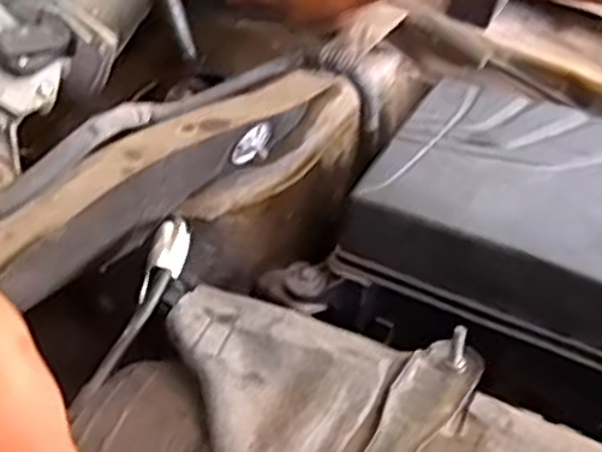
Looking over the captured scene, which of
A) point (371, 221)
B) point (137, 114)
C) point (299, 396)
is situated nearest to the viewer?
point (299, 396)

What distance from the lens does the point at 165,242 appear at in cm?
44.8

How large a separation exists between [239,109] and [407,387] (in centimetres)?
17.9

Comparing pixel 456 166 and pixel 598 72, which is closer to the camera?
pixel 456 166

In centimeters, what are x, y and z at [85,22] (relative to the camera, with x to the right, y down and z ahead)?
(-10.9, -10.3, 40.7)

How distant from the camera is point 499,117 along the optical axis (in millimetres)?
545

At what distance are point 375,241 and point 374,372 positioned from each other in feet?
0.32

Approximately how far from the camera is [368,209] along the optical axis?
47.7 centimetres

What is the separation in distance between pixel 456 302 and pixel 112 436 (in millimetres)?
227

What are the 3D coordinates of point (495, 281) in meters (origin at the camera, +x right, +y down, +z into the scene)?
(0.110, 0.033, 0.468)

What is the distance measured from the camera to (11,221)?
0.35 m

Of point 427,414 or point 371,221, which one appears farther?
point 371,221

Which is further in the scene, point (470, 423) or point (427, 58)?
point (427, 58)

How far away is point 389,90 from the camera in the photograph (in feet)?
2.02

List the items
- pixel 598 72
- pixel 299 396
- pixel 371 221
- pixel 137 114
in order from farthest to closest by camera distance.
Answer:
pixel 598 72
pixel 371 221
pixel 137 114
pixel 299 396

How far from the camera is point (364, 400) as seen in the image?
401mm

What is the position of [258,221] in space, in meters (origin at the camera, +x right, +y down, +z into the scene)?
(-0.028, -0.002, 0.533)

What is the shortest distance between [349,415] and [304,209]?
18.9cm

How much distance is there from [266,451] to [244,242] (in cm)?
20.4

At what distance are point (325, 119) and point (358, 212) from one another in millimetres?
106

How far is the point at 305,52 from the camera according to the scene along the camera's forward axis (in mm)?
498

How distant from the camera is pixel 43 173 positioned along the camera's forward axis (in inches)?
14.62

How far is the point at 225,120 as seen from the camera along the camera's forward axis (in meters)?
0.44
